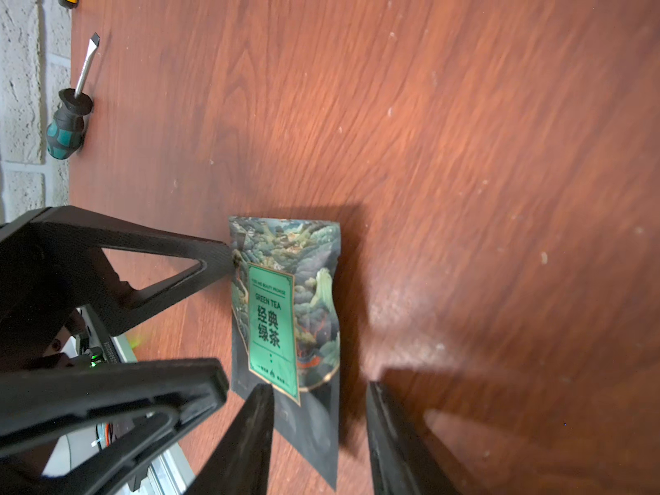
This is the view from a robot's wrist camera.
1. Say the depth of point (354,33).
~9.2 cm.
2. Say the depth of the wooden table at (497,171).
~7.1 cm.
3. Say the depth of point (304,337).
~10.1 cm.
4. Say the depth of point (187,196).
~16.9 cm.
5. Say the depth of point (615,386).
~6.2 cm.
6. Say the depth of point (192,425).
~9.1 cm.
